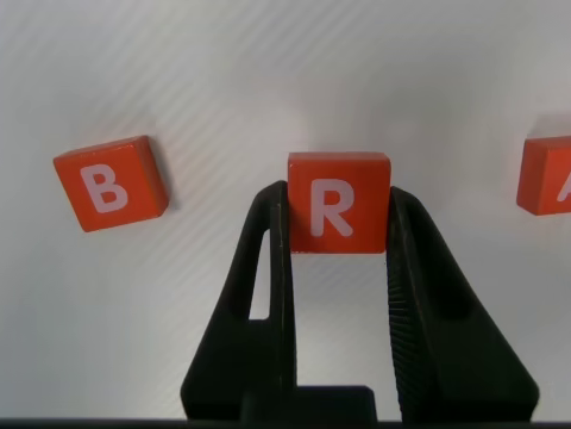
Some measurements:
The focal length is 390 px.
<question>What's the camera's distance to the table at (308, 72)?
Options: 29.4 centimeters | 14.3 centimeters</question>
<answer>14.3 centimeters</answer>
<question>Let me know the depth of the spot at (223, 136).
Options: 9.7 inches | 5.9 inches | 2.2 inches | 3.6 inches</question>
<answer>5.9 inches</answer>
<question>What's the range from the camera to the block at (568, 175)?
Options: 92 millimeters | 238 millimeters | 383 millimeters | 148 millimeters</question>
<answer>148 millimeters</answer>
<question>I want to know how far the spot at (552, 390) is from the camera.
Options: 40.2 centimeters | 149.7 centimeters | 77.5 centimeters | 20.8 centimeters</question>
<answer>20.8 centimeters</answer>
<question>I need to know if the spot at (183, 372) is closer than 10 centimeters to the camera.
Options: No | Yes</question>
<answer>No</answer>
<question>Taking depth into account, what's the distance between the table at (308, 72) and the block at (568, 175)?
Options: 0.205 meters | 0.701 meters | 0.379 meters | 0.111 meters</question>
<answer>0.111 meters</answer>
